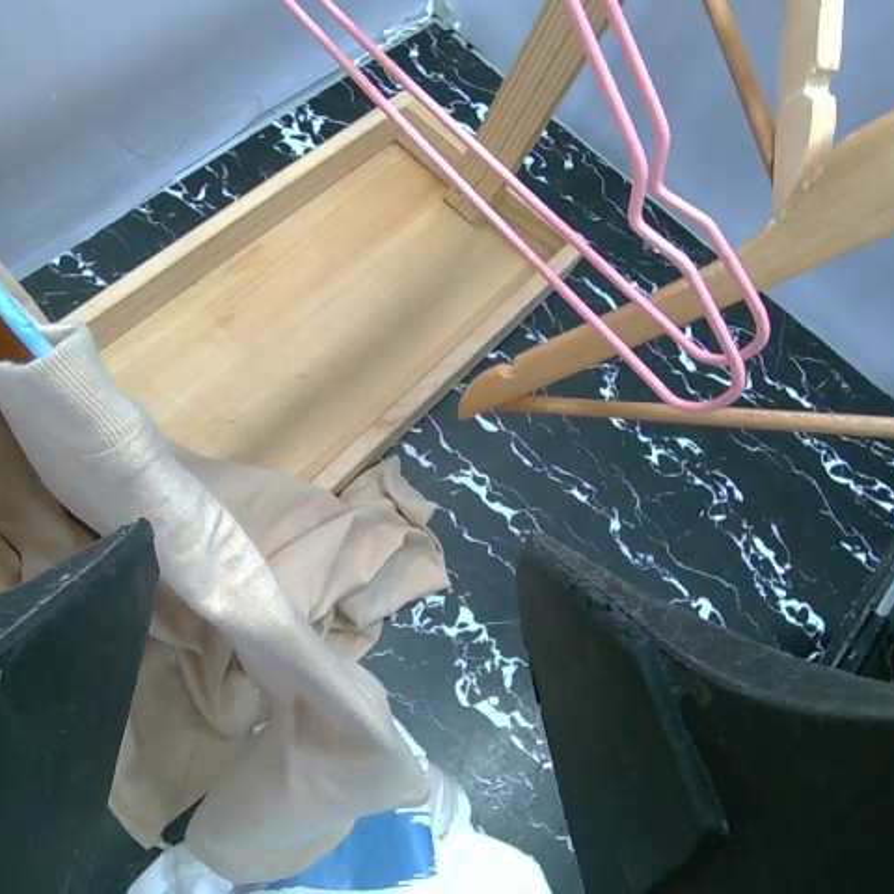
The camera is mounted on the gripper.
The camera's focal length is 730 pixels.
Relative to the end effector, the cloth @ (x=462, y=861) falls on the right.
To grasp the beige garment @ (x=231, y=531), the jaws have to slide left.
The fingertips would draw even with the cloth @ (x=462, y=861) after a forward move of 1.8 cm.
